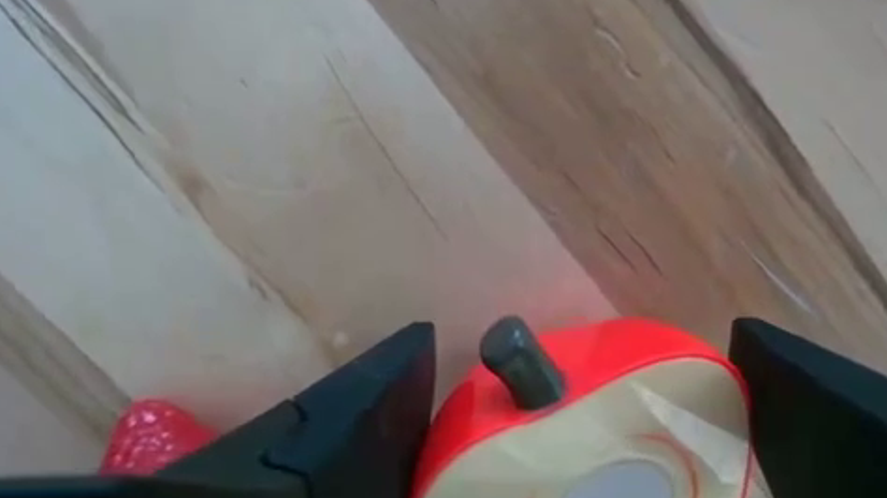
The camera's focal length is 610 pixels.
Is the strawberry less than 0.05 m from where the fingers end? Yes or no?
No.
